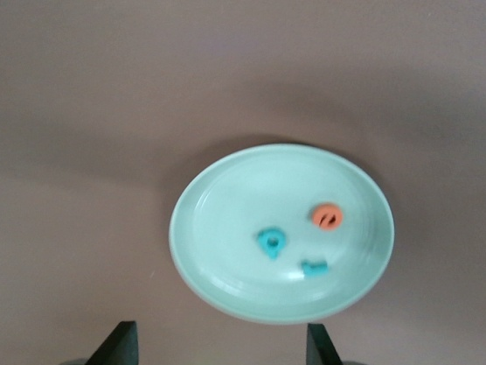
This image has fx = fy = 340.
Q: Sideways adjustment for the blue plate at pixel (260, 190)?
A: right: 2.4 cm
Q: what depth is the blue plate at pixel (260, 190) at
A: roughly 29.8 cm
